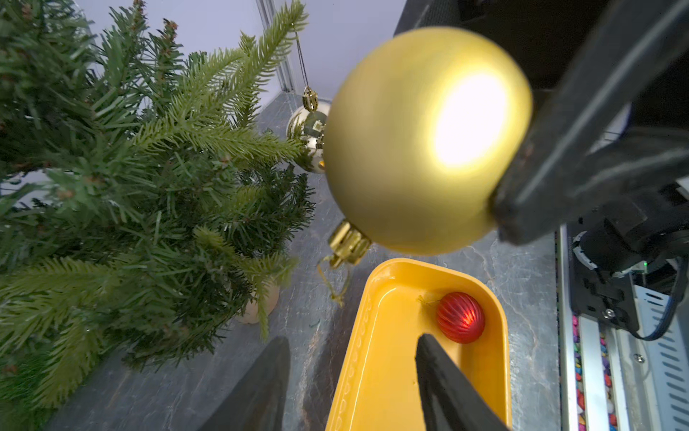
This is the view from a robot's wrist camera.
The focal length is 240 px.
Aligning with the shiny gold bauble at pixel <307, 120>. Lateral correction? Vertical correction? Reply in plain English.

Move 1.3 inches left and 2.4 inches up to align with the shiny gold bauble at pixel <307, 120>.

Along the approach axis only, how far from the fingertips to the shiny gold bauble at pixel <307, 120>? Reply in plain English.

Estimated 5.9 inches.

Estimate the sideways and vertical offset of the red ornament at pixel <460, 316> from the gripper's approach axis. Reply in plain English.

The sideways and vertical offset from the gripper's axis to the red ornament at pixel <460, 316> is 5.5 inches right and 6.0 inches down.

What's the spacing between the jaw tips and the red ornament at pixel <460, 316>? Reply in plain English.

Around 10.0 inches, I'd say.

